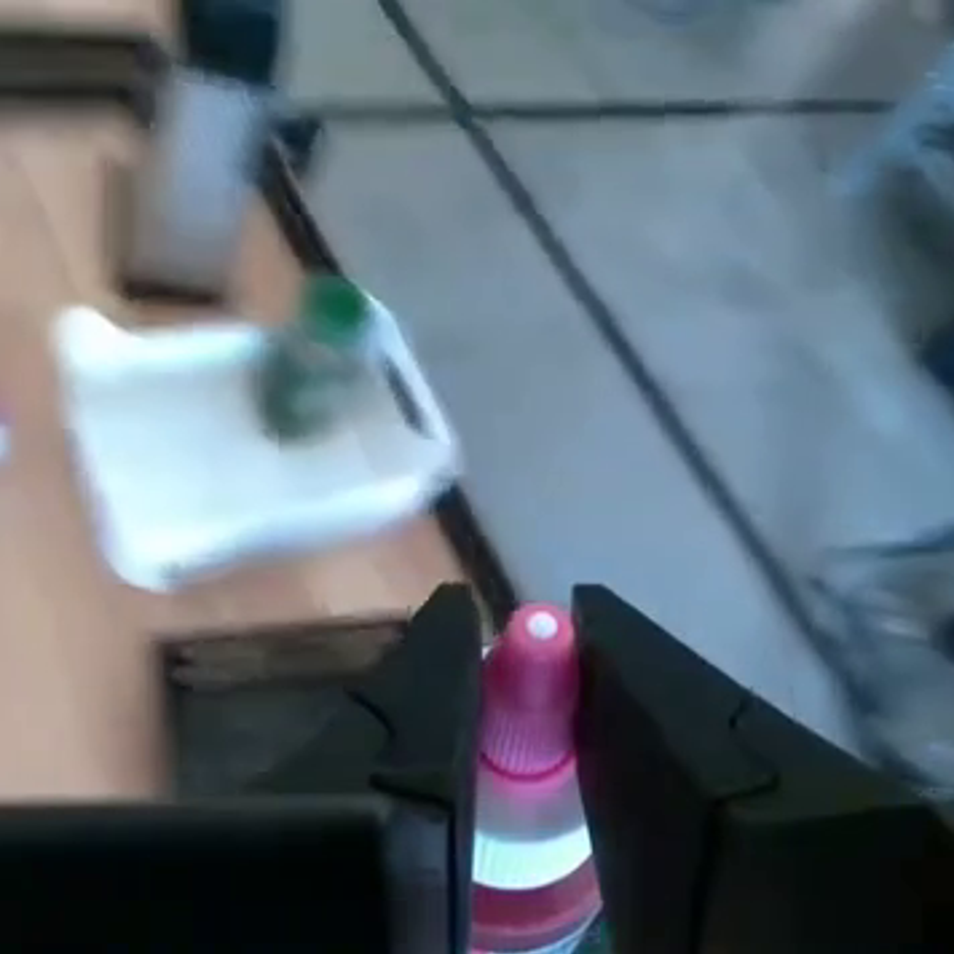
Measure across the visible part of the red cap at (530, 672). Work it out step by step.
Physical size ≈ 2.0 cm
Endpoints: (525, 776), (534, 605)
Size in pixels = √((534 - 525)² + (776 - 605)²) = 171 px
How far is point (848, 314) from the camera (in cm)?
261.4
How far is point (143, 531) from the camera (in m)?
0.49
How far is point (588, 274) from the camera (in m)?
2.20
